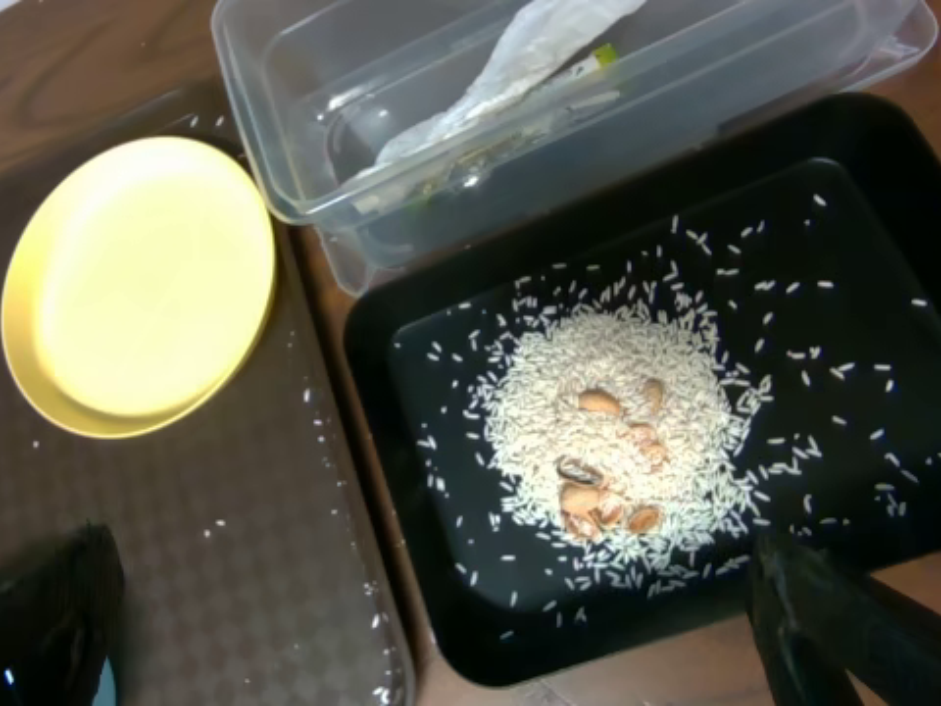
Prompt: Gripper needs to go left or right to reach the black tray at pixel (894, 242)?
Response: right

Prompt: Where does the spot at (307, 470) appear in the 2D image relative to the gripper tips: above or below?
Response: above

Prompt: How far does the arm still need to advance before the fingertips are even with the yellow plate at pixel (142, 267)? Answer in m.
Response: 0.303

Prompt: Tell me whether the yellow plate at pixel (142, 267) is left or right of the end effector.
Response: left

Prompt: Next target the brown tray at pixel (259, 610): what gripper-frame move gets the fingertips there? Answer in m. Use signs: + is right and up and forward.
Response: -0.087, -0.188, +0.170

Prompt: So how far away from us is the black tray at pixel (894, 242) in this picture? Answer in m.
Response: 0.292

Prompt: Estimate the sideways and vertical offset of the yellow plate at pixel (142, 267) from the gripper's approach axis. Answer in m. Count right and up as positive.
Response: -0.177, -0.045

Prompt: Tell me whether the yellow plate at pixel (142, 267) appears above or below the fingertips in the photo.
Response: above

